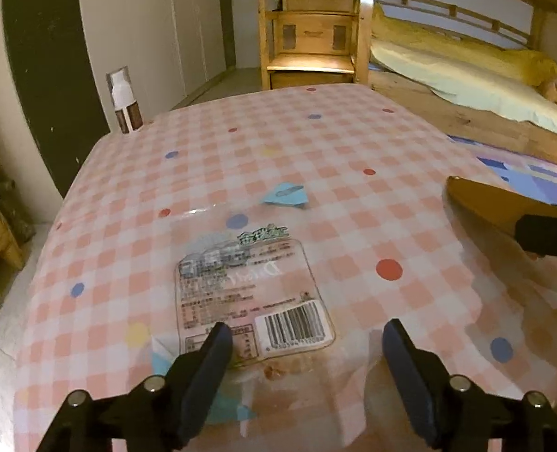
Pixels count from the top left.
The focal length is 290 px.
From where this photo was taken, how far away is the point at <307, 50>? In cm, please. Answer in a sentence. The range from the camera to the point at <307, 50> is 138.5 cm.
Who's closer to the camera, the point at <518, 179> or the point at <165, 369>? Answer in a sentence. Weighing the point at <518, 179> against the point at <165, 369> for camera distance, the nearer is the point at <165, 369>.
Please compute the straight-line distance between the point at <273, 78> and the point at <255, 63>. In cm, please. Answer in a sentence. As the crow flies, the point at <273, 78> to the point at <255, 63> is 139.0 cm.
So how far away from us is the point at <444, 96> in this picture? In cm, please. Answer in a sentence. Looking through the camera, the point at <444, 96> is about 106.9 cm away.
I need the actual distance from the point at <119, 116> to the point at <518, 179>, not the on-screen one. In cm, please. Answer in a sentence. The point at <518, 179> lies at a distance from the point at <119, 116> of about 143.1 cm.
